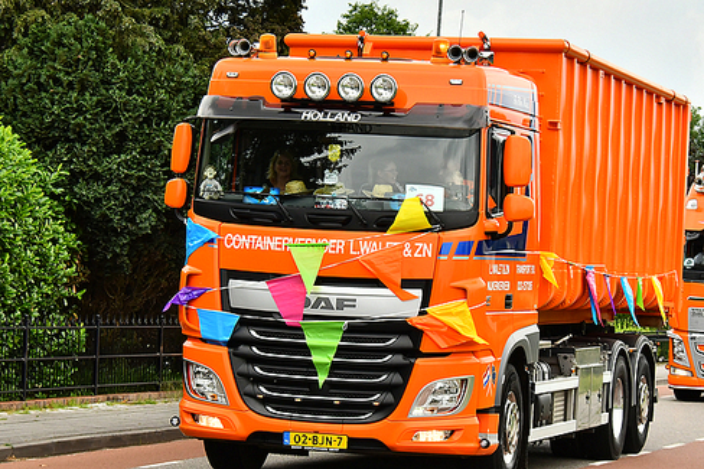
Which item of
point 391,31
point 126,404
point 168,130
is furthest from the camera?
point 391,31

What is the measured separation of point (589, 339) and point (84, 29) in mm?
11592

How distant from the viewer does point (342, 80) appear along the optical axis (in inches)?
440

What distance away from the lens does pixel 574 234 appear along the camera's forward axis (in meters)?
13.9

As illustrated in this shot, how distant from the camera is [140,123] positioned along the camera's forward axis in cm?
2313

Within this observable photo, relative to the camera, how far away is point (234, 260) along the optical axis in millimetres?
11064

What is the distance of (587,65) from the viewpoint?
14.3 meters

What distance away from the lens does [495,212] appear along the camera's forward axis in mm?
11216

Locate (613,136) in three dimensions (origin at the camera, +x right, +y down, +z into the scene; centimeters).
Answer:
(295, -111, 1542)

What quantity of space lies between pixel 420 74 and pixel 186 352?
3010 mm

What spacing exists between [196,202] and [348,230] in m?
1.40

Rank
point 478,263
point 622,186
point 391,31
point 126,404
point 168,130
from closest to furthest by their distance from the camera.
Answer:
point 478,263 < point 622,186 < point 126,404 < point 168,130 < point 391,31

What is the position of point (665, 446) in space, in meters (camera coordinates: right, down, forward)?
(3.93, 2.66, 17.10)

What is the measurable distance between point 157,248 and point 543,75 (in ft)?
39.9

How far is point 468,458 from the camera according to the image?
450 inches

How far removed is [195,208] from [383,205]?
1.61 m

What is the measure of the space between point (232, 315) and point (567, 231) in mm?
4053

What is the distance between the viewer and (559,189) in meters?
13.3

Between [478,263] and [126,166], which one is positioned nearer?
[478,263]

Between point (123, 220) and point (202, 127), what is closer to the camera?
point (202, 127)

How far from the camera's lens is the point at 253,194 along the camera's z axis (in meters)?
11.2

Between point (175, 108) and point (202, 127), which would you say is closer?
point (202, 127)

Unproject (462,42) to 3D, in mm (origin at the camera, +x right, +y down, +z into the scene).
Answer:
(1085, -1887, 13461)
